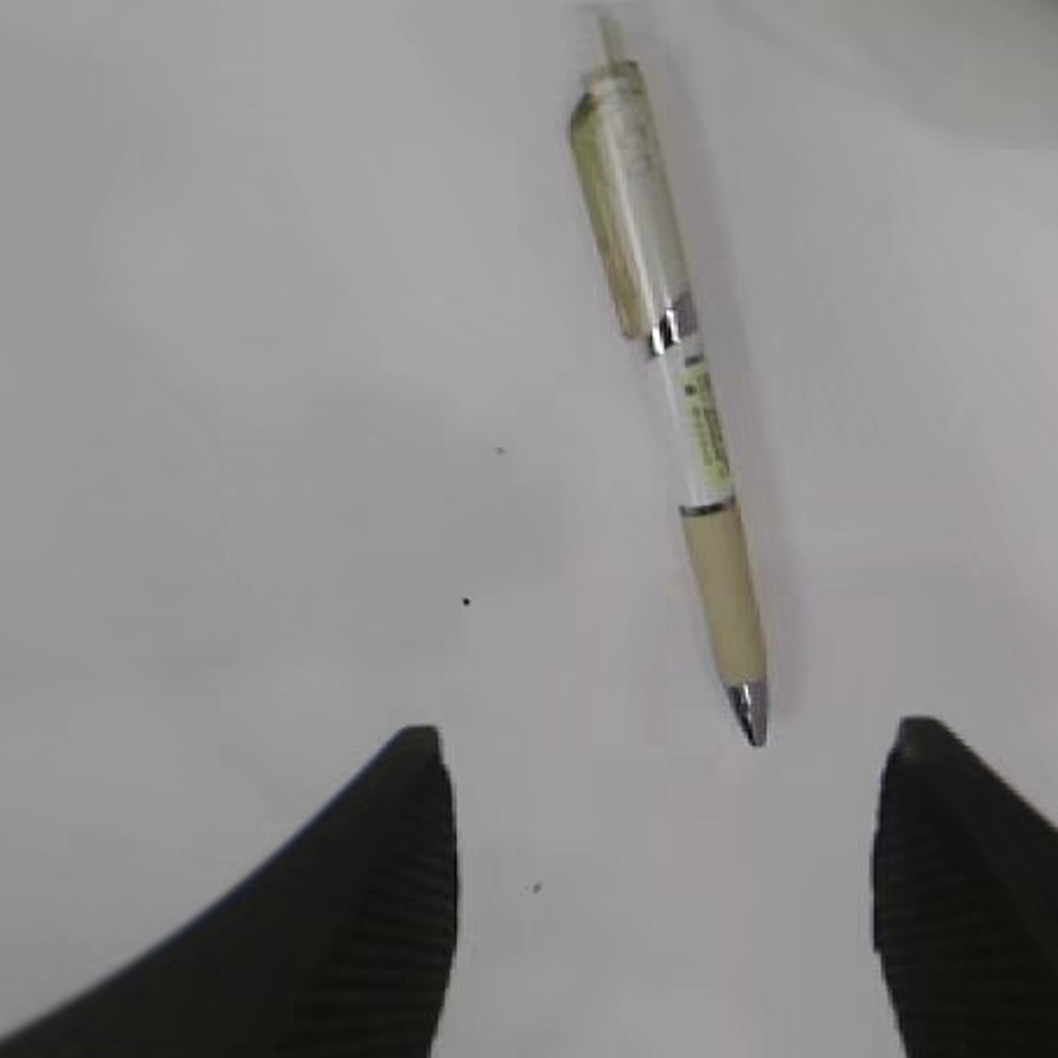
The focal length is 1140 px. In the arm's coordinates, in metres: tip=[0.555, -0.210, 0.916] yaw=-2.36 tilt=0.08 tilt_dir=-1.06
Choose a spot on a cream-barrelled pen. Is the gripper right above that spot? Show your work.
Cream-barrelled pen: at (611, 129)
Going straight down, the gripper lands at: (637, 443)
Error right in the picture ≈ -0.004 m
Error up in the picture ≈ 0.061 m
Picture right, in the arm's axes = (cos(yaw), sin(yaw)) = (cos(-2.36), sin(-2.36)) = (-0.710, -0.704)
Picture up, in the arm's axes = (-sin(yaw), cos(yaw)) = (0.704, -0.710)
Move = error right × picture right + error up × picture up = -0.004 × (-0.710, -0.704) + 0.061 × (0.704, -0.710) = (0.046, -0.040) m
Goal = tip + move = (0.555, -0.210) + (0.046, -0.040) = (0.601, -0.250) m
Length of the move = √(0.046² + (-0.040)²) = 0.061 m
Lined up (within 0.02 m)? 0.061 ≥ 0.02, so no
